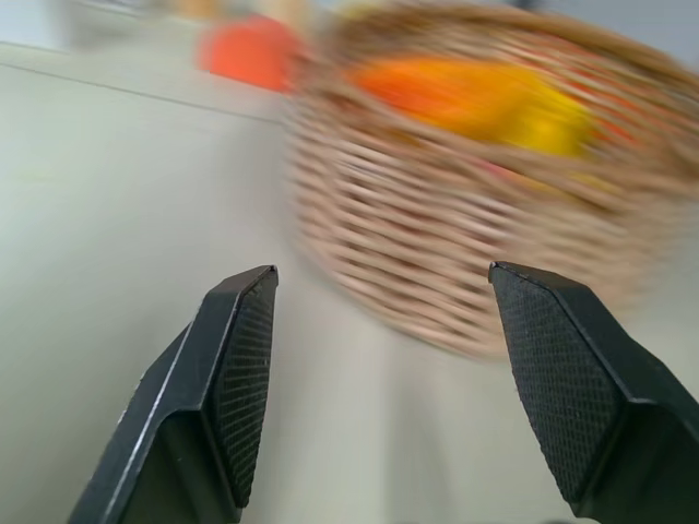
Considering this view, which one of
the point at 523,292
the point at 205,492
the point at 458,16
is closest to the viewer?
the point at 205,492

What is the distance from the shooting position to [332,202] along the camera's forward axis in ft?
0.60

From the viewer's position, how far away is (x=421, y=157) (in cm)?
14.8

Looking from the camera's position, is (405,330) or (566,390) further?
(405,330)

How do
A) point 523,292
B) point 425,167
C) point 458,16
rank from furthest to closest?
1. point 458,16
2. point 425,167
3. point 523,292

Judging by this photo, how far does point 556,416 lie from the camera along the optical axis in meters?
0.07

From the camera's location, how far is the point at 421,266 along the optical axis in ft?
0.59

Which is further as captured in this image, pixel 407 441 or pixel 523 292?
pixel 407 441

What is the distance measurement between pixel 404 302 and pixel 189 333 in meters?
0.13

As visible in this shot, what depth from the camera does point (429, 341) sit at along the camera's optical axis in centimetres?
19.7

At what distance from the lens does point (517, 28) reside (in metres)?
0.27

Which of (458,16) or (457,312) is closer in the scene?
(457,312)

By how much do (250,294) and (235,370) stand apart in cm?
1.5

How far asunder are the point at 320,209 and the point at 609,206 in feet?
0.36

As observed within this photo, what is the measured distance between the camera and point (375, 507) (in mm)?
142

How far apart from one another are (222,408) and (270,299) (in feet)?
0.11

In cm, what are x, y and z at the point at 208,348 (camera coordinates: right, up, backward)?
(-2.1, -1.3, -6.5)

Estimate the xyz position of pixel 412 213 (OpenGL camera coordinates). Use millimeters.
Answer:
(26, 18, -165)

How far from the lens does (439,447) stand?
16.0 cm

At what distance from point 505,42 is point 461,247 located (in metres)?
0.19

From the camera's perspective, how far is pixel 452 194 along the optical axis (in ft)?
0.50

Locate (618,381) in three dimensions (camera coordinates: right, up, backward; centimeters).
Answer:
(3.8, -1.7, -5.9)
